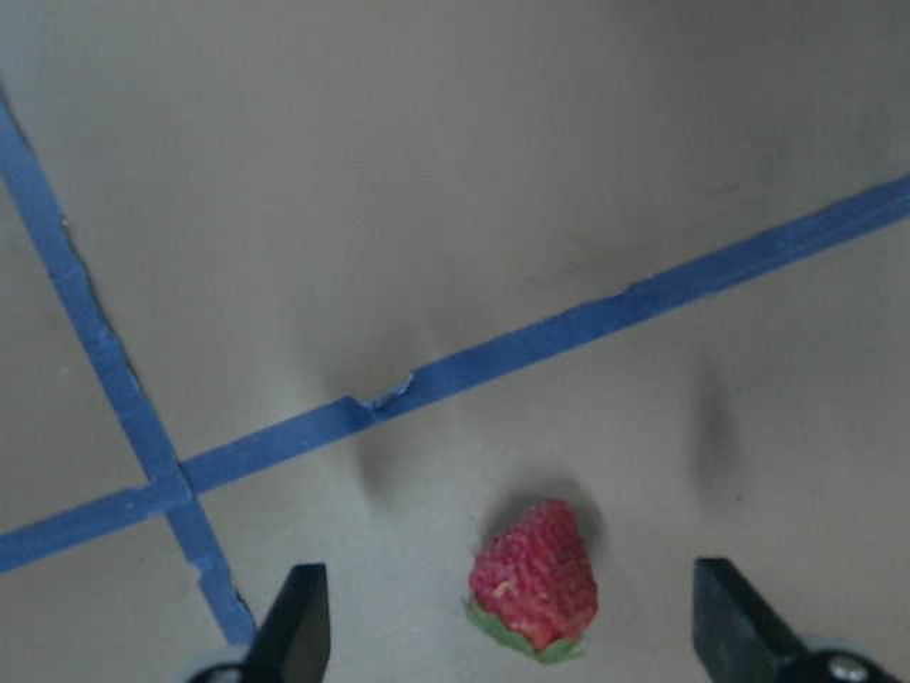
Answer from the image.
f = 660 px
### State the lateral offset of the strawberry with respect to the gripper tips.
Right 5 mm.

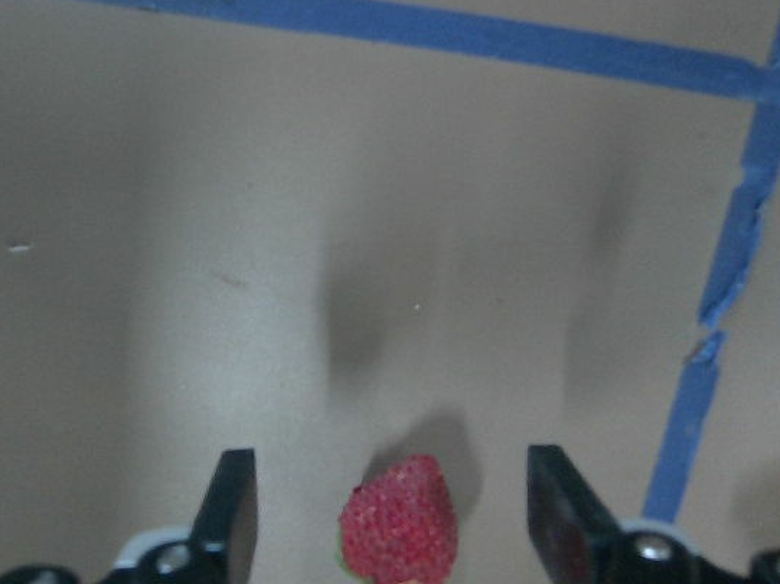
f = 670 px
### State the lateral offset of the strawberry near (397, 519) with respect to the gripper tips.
Right 3 mm.

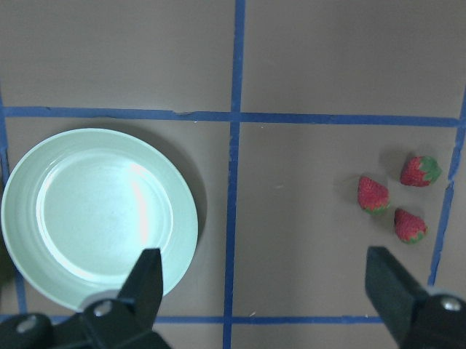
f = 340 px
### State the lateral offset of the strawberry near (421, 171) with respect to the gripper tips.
Right 165 mm.

